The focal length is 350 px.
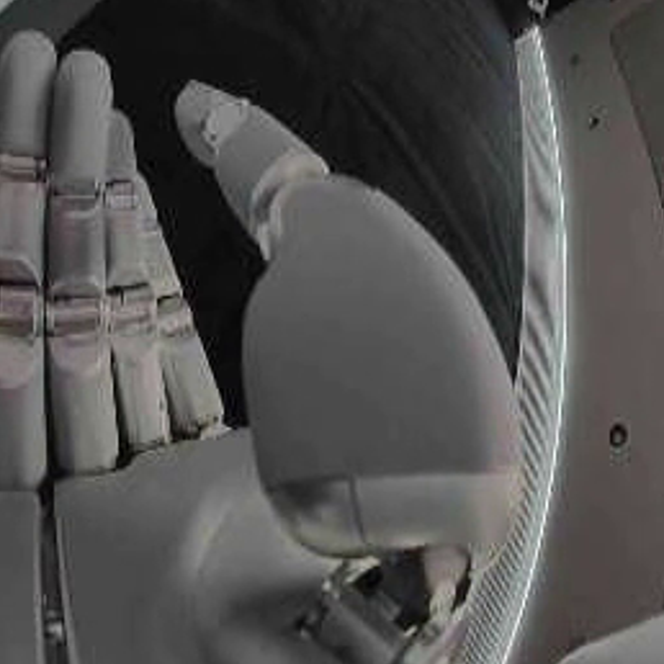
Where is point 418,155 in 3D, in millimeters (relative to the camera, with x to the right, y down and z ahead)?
(277, -406, 999)

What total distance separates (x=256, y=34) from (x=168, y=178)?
357 millimetres

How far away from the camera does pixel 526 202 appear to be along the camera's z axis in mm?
1613

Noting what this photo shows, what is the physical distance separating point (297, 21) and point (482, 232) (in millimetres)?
902

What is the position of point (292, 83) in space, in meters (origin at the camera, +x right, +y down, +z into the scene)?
(-0.073, -0.446, 0.702)

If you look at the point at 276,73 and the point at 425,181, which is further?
the point at 425,181

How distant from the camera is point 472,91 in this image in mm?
1272

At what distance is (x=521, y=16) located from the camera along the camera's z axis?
5.542 feet

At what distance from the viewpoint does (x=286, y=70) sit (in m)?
0.691

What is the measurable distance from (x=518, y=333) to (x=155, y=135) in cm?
153.3

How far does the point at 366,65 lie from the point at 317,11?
0.609 ft

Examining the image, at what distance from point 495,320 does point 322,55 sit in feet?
3.255

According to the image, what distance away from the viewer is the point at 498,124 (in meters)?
1.424

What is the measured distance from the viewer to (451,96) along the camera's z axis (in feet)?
3.777

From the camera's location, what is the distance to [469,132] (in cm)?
122.7

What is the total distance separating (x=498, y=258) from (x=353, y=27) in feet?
2.958

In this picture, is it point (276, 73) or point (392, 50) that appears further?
point (392, 50)

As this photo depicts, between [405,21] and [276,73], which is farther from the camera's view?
[405,21]

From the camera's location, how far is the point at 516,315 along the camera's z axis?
147.5 cm

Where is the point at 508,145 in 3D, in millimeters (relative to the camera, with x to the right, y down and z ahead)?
(875, -639, 1492)

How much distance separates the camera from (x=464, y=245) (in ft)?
3.838
